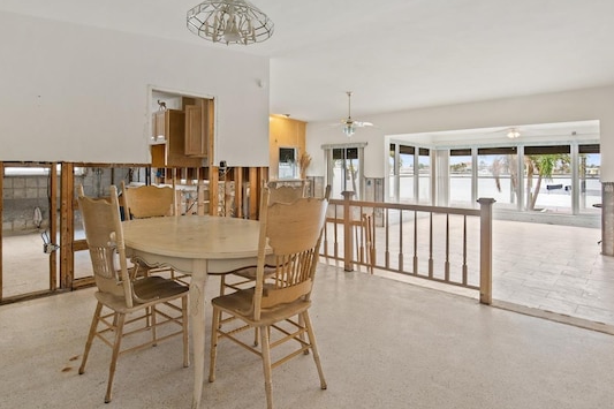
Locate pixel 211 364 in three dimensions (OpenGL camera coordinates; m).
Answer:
(-0.52, -0.86, -1.97)

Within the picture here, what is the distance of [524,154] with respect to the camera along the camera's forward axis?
379 inches

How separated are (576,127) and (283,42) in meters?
7.40

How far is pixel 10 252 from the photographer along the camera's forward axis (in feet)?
15.5

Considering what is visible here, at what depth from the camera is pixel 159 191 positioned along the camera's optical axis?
10.1ft

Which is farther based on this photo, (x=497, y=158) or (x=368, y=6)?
(x=497, y=158)

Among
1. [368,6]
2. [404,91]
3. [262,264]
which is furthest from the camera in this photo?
[404,91]

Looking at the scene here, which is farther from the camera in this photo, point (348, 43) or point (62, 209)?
point (348, 43)

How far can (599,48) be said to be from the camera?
4231mm

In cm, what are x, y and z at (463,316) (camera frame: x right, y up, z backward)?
(122, -87, -294)

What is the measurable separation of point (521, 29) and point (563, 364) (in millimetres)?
3072

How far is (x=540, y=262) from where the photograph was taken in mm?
5339

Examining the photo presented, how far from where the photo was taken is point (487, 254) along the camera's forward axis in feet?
10.4

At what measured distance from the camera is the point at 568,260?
545cm

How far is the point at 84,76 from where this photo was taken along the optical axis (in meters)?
3.37

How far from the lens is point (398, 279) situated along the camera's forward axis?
404 cm

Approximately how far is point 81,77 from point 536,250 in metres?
6.80

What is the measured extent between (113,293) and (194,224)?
79cm

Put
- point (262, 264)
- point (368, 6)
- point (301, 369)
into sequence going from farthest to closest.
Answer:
point (368, 6)
point (301, 369)
point (262, 264)

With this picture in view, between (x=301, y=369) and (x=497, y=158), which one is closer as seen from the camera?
(x=301, y=369)

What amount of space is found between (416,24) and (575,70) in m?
3.07

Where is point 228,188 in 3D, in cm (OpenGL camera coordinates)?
(-99, 21, -453)

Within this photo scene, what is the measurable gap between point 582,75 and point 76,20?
642cm
